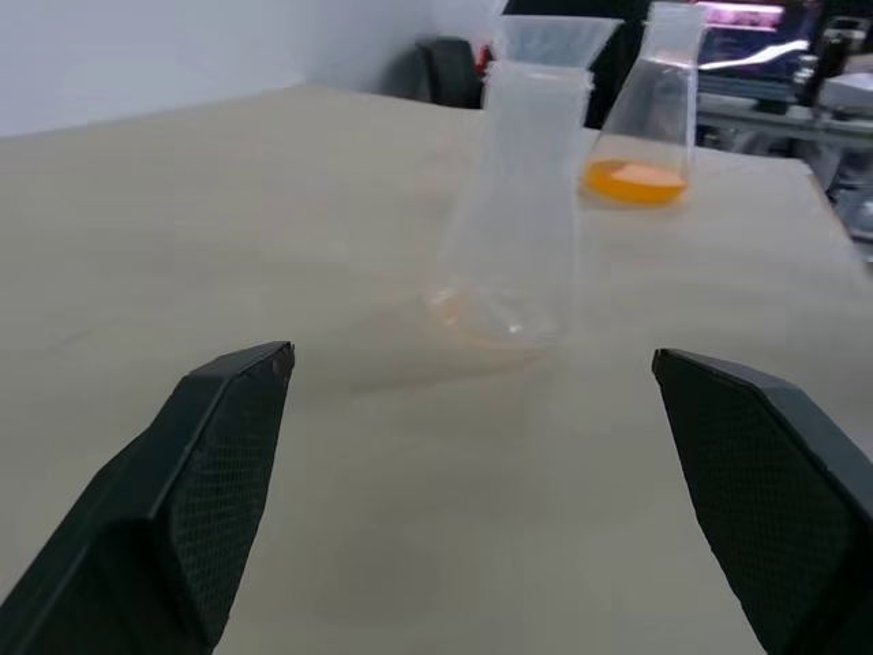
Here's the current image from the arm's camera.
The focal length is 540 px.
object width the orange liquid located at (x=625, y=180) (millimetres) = 35
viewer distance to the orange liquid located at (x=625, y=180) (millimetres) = 461
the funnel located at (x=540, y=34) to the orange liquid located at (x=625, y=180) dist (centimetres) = 29.3
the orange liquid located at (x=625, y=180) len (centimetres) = 8.3
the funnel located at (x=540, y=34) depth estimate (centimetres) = 19.6
